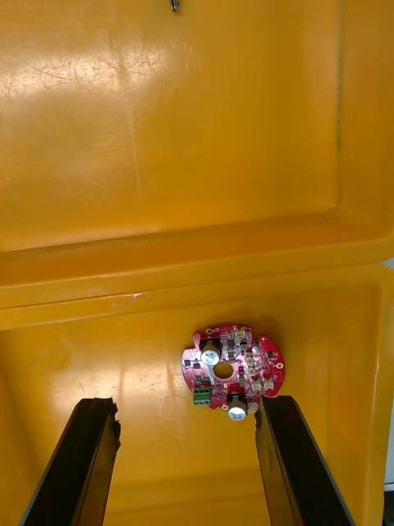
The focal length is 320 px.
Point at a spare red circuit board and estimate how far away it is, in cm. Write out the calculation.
Location: (233, 376)
Endpoints: (184, 350), (279, 389)
Size in pixels = √((279 - 184)² + (389 - 350)²) = 103 px
Physical size ≈ 9.2 cm
Distance = focal length × physical size / size in pixels = 320 × 9.2 / 103 = 28.6 cm
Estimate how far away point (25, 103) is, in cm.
22.4
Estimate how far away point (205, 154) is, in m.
0.24
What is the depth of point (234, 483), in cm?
34.4
